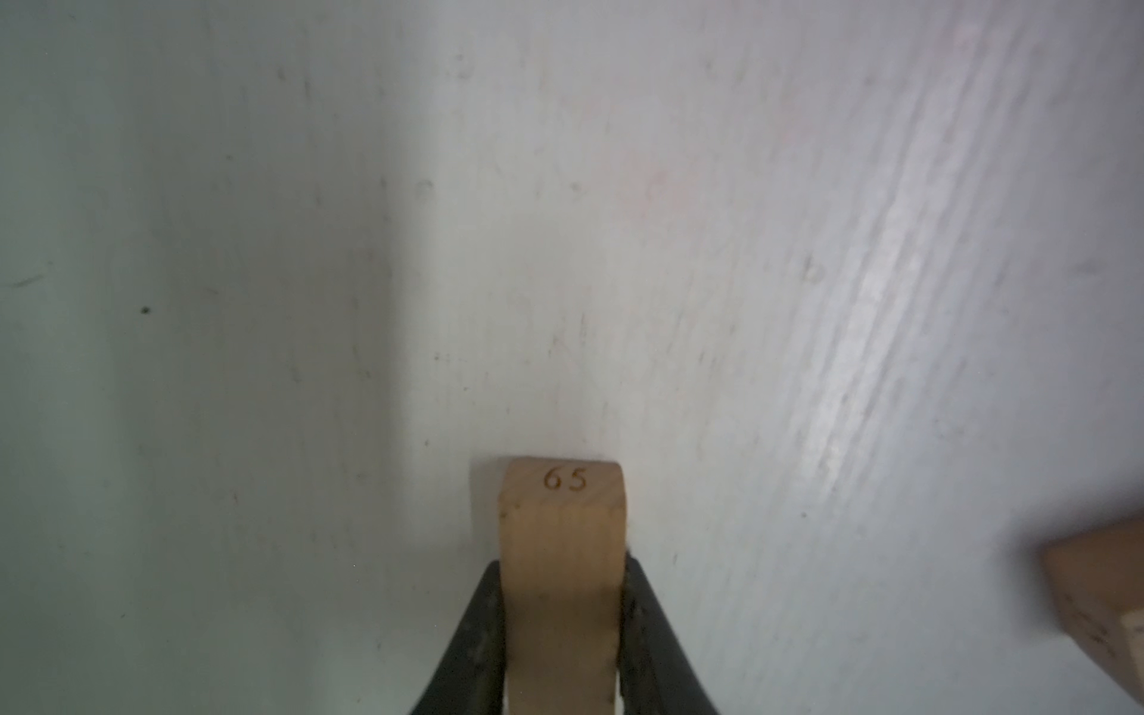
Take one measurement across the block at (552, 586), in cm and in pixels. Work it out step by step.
Real span ≈ 2.3 cm
Edge pixels: (501, 586), (621, 586)
Span in the image = 621 - 501 = 120 px
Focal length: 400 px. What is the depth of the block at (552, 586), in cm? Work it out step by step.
Depth = focal length × real span / span in the image = 400 × 2.3 / 120 = 7.7 cm
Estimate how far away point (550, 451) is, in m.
0.085
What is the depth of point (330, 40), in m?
0.067
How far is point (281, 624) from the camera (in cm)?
11.3
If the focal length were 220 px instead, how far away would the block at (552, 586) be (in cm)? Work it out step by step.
Depth = focal length × real span / span in the image = 220 × 2.3 / 120 = 4.2 cm
